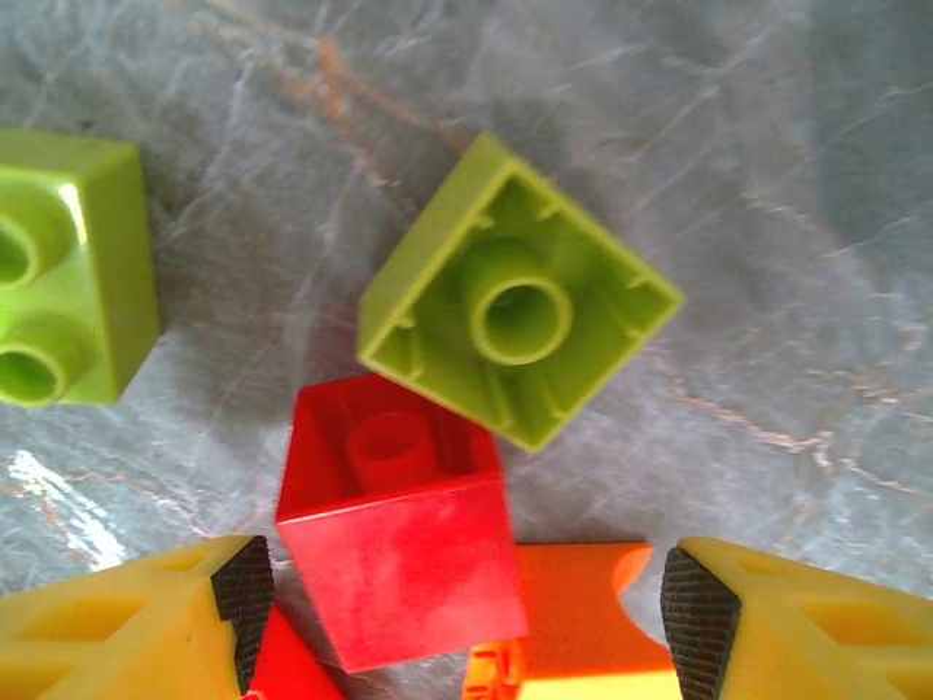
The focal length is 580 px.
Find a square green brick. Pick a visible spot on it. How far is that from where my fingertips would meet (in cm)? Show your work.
Where the fingertips would meet: at (466, 563), depth ≈ 9.4 cm
Square green brick: at (510, 305), depth ≈ 8.5 cm
Ahead = object depth - fingertip depth = 8.5 - 9.4 = -0.9 cm
Right of the fingertips ≈ 0.6 cm
Down from the fingertips ≈ -4.1 cm
Straight-line distance = √(ahead² + right² + down²) = √((-0.9)² + 0.6² + (-4.1)²) = 4.2 cm
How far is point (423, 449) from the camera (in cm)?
8.3
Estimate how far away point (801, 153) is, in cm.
9.3
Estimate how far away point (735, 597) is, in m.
0.070
